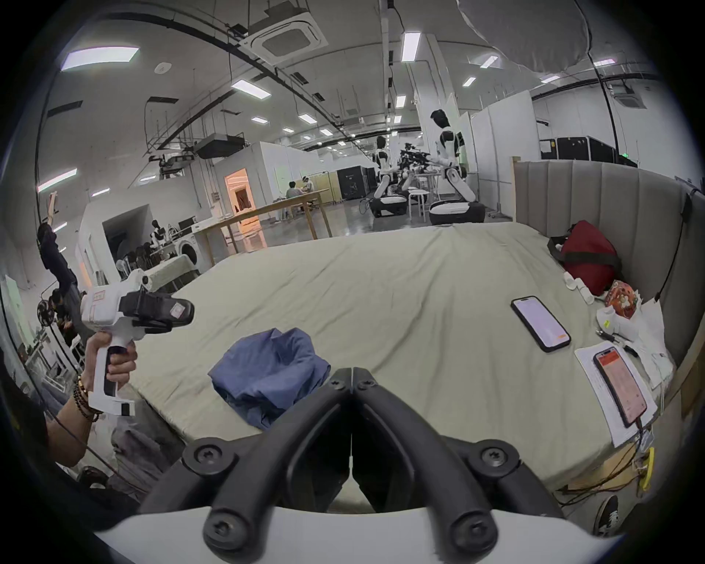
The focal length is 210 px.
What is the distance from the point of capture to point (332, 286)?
25.10 inches

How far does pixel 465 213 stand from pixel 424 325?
2.254m

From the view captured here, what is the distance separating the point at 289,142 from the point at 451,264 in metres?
9.552

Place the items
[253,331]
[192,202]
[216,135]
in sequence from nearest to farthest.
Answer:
[253,331], [216,135], [192,202]

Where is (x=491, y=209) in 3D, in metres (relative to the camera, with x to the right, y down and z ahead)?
(2.360, -1.236, 2.902)

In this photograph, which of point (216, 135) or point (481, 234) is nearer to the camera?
point (481, 234)

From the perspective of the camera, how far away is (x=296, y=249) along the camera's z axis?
1158 millimetres

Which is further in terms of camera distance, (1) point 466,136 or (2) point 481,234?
(1) point 466,136

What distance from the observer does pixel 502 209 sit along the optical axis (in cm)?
254.0

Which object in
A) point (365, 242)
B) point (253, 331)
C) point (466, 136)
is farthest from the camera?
point (466, 136)

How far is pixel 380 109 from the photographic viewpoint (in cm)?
669.1

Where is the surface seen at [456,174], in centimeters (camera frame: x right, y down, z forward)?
(124.6, -130.0, 208.6)

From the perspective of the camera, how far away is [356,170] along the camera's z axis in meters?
7.471

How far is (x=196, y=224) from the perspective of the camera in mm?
2258

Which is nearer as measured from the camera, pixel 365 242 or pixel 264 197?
pixel 365 242

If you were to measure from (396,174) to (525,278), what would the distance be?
3.919m

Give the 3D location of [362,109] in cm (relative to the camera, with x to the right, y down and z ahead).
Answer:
(42.6, -730.3, 684.4)

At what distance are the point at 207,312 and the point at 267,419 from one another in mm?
566

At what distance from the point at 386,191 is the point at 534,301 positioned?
3900 millimetres

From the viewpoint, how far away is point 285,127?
22.843 ft

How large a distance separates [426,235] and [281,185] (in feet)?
24.690

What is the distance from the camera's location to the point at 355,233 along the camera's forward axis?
318.6cm

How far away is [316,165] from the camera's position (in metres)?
7.760
